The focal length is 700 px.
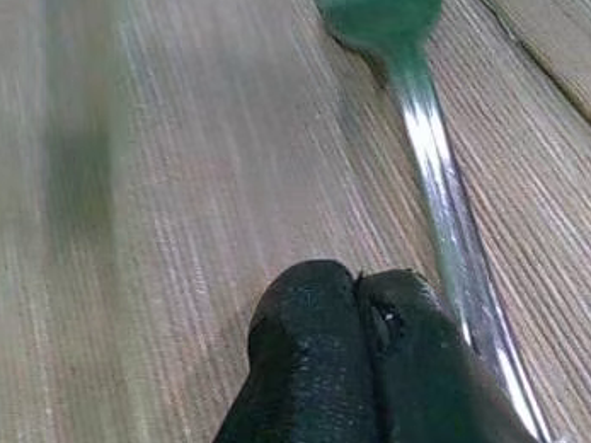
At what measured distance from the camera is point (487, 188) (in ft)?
0.408

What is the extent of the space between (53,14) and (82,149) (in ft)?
0.132

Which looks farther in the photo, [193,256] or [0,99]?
[0,99]

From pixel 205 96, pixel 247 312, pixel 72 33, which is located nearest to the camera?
pixel 247 312

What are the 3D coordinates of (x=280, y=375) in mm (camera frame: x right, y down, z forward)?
(-2, 15, 68)

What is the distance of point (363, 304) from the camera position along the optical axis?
8.8 centimetres

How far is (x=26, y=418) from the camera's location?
0.118m

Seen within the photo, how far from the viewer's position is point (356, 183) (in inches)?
4.92

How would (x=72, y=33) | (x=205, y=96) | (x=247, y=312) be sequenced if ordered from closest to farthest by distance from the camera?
1. (x=247, y=312)
2. (x=205, y=96)
3. (x=72, y=33)

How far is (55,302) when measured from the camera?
12.7cm

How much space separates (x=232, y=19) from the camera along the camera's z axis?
0.144 metres

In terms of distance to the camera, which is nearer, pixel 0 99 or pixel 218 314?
pixel 218 314

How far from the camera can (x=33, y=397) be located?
0.391ft

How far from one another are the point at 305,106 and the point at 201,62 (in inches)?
0.96

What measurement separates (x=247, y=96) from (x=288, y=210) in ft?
0.087

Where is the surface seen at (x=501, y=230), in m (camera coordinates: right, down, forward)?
(0.036, 0.002, 0.120)

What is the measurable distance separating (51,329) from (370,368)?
7.4cm

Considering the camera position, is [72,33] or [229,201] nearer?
[229,201]

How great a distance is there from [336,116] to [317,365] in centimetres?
7.2

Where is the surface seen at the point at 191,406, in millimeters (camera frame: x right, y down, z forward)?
(-16, 29, 109)

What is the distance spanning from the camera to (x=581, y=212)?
4.70 inches

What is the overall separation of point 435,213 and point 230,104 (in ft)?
0.148

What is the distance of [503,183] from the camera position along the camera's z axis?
0.124m
